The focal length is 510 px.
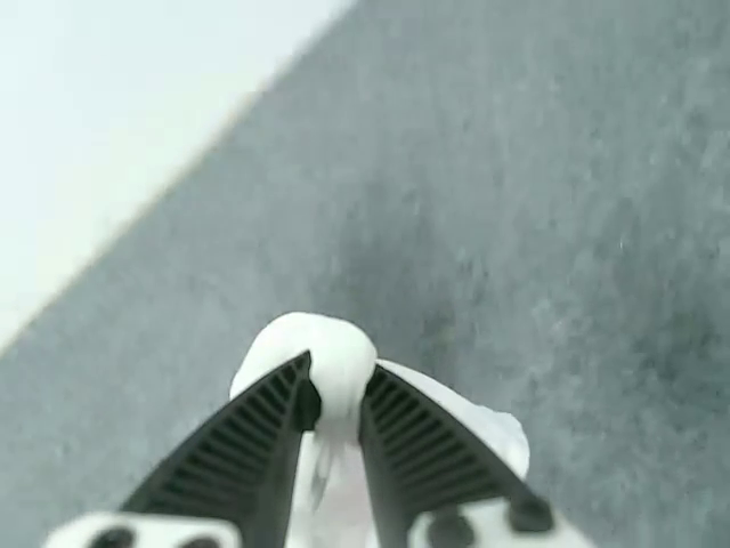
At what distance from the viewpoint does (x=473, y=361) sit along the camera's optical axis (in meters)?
0.333

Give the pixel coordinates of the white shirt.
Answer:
(317,346)

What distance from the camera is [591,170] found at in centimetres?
37.1

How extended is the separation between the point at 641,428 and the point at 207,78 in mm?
393

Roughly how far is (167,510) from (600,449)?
0.935 ft

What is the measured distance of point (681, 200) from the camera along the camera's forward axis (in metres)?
0.350

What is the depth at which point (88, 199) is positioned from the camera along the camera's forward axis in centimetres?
39.7

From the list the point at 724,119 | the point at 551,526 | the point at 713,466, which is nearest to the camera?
the point at 551,526

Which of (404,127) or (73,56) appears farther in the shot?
(404,127)

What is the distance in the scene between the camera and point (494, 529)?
74 millimetres

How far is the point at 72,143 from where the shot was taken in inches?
14.38

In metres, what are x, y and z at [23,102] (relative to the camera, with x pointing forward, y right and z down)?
(0.329, -0.217, -0.110)

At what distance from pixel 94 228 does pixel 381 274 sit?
235 mm

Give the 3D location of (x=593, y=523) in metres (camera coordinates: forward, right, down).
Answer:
(0.285, 0.127, 0.137)

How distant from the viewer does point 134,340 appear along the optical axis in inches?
15.08

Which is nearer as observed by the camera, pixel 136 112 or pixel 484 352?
pixel 484 352

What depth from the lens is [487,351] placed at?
0.334 m

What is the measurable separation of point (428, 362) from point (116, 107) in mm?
286
